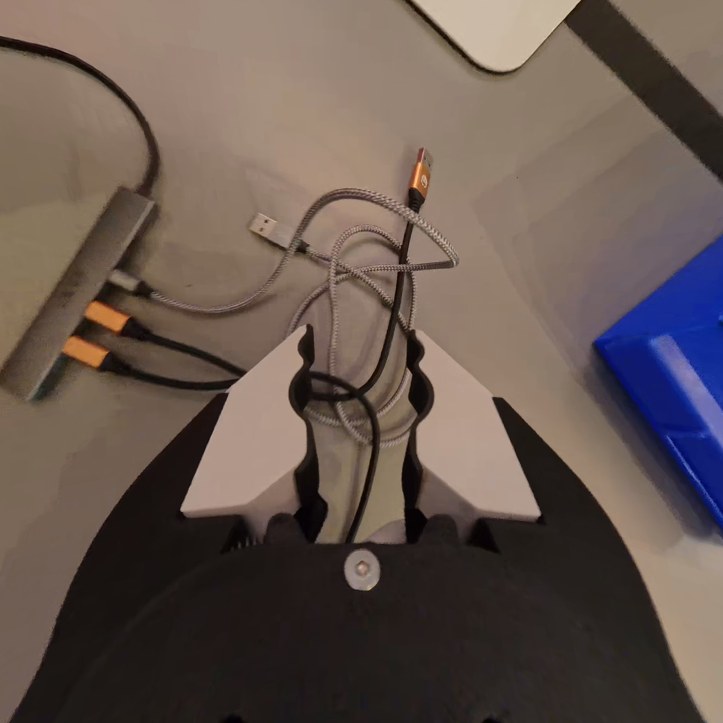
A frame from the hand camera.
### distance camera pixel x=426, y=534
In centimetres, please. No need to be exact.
Around 6 centimetres

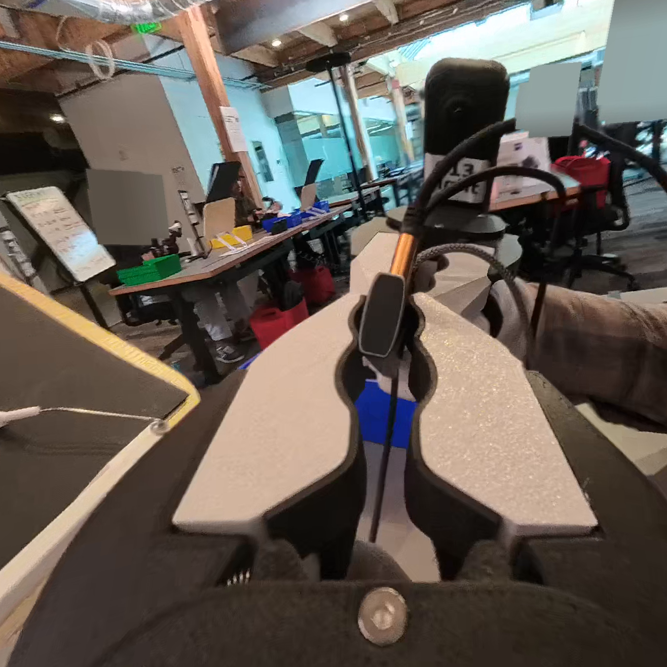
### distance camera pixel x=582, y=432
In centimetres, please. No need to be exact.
Around 7 centimetres

